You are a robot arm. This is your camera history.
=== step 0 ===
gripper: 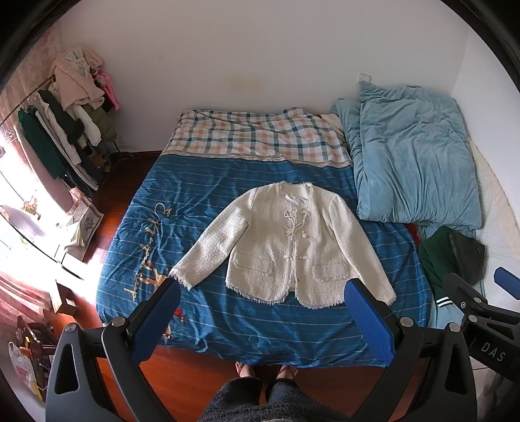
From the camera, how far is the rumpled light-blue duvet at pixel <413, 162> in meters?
The rumpled light-blue duvet at pixel <413, 162> sits about 0.793 meters away.
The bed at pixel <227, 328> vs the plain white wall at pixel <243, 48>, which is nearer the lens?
The bed is nearer the lens.
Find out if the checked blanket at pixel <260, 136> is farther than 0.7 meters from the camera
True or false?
True
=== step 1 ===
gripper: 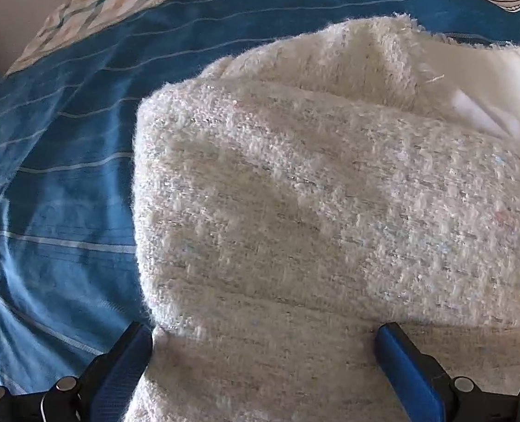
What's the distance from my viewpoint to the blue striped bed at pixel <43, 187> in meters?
Roughly 0.211 meters from the viewpoint.
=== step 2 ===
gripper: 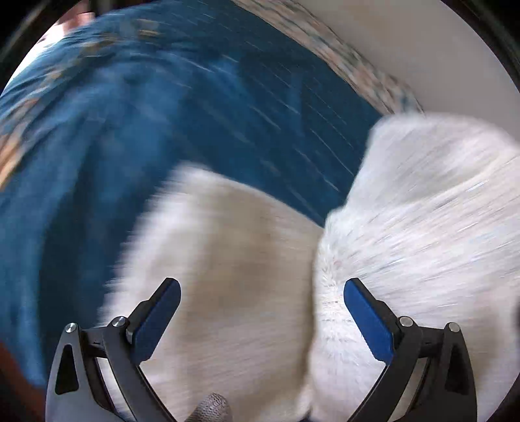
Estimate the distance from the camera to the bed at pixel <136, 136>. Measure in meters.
0.184 meters from the camera.
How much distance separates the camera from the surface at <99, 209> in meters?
The depth is 0.152 meters.
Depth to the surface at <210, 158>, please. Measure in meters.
Roughly 0.218 meters from the viewpoint.
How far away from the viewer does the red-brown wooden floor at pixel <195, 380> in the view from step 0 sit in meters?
About 0.842 meters from the camera.
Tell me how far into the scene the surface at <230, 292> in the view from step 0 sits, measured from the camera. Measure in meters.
Roughly 0.694 meters.
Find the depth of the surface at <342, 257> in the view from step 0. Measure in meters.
I'd say 0.778 meters.
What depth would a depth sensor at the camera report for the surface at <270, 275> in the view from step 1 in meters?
Maybe 0.111 meters.
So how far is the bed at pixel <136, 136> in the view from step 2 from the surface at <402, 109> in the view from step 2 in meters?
Roughly 0.961 meters in a straight line.
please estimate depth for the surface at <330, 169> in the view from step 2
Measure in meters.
The surface at <330, 169> in the view from step 2 sits about 0.303 meters away.
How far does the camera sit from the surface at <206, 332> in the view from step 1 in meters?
Depth: 0.102 meters.
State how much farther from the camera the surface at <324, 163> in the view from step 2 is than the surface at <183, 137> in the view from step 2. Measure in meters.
0.091 meters, approximately.
